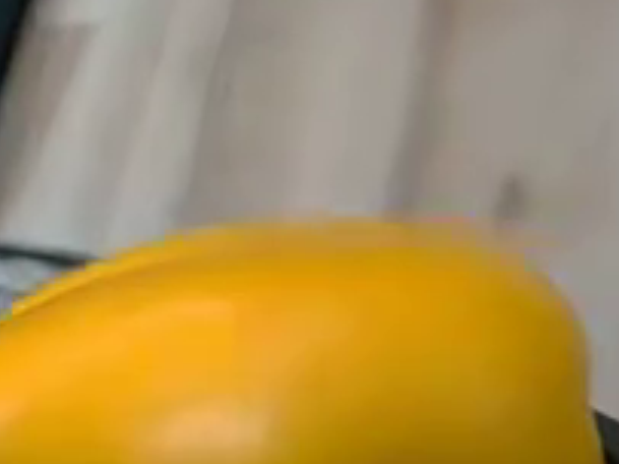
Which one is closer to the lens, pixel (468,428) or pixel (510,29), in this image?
Pixel (468,428).

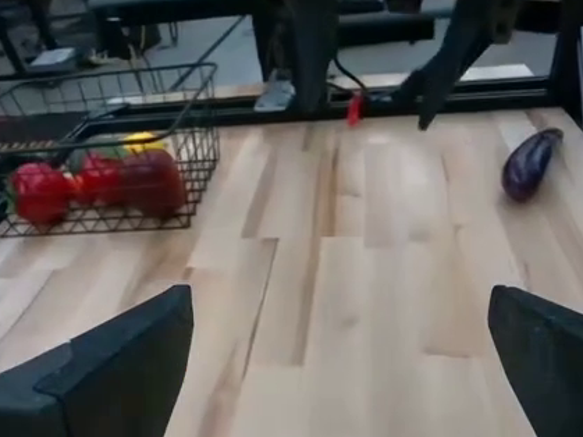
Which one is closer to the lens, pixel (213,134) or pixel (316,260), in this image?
Pixel (316,260).

